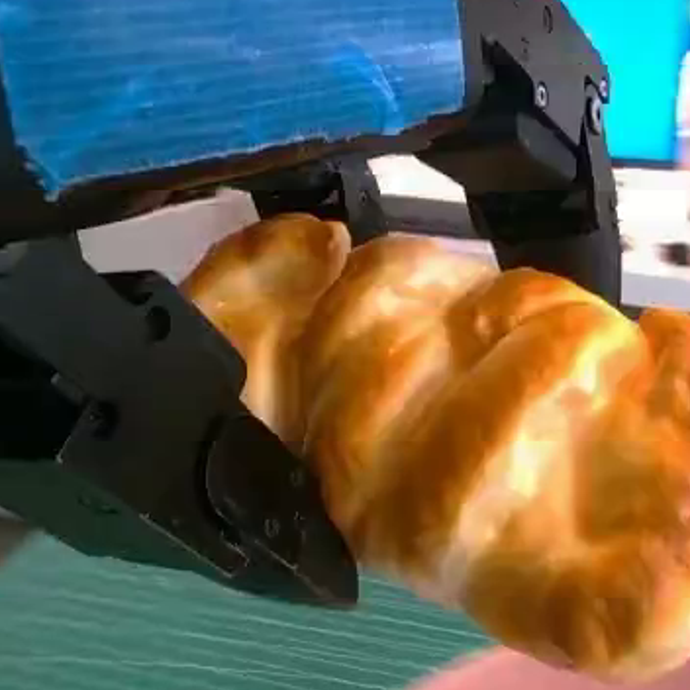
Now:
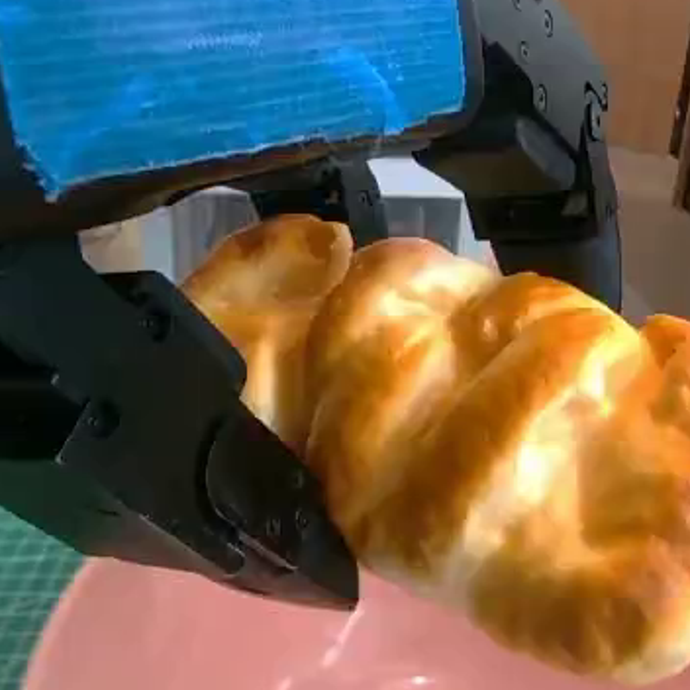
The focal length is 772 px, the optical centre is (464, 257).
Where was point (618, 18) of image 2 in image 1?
out of view
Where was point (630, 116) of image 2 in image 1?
out of view
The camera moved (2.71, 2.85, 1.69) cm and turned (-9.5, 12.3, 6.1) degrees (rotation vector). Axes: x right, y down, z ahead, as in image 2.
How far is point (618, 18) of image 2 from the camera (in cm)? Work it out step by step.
In image 1: out of view, so can't triangulate
Depth by eye: about 319.2 cm
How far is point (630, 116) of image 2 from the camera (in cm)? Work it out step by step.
In image 1: out of view, so can't triangulate
Depth by eye: about 328.9 cm
